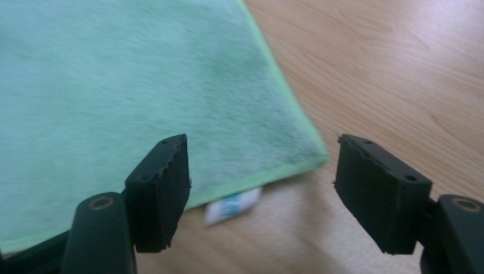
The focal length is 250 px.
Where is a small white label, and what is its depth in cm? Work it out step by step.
Location: (233, 206)
Opposite edges: (205, 216), (261, 194)
Apparent size = √((261 - 205)² + (216 - 194)²) = 60 px
True size ≈ 2.8 cm
Depth = focal length · true size / apparent size = 250 · 2.8 / 60 = 11.7 cm
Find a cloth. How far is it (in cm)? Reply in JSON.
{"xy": [137, 86], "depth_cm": 14.5}
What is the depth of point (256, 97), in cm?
14.2
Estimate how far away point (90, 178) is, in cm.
12.2
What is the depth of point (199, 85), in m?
0.14
